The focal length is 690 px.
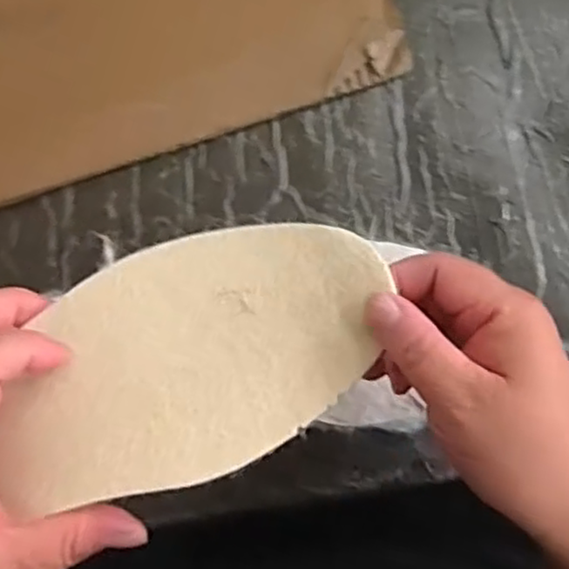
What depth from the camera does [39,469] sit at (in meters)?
0.303

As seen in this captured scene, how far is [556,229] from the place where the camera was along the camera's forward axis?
14.77 inches

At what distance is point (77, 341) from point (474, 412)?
16.5cm

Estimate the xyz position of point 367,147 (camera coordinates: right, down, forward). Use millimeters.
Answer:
(51, -84, 407)

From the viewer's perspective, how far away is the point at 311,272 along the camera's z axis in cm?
29.3

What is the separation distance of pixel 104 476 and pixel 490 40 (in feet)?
1.018

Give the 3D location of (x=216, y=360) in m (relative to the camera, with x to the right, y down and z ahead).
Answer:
(-0.026, 0.029, 0.298)

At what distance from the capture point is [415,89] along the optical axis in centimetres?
40.5

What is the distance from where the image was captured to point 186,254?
30.7cm

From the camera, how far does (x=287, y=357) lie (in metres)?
0.291

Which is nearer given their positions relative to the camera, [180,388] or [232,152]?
[180,388]

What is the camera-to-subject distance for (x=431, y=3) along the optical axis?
0.409 meters

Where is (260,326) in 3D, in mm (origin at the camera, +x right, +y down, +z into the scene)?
(-8, 16, 296)

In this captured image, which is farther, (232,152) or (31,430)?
(232,152)

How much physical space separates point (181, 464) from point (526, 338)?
0.144 m

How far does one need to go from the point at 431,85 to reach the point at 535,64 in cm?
6.6

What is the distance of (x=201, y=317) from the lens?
0.986 feet

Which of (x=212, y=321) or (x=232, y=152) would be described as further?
(x=232, y=152)

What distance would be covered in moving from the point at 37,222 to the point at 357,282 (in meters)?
0.238

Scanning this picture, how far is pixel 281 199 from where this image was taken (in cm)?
41.4
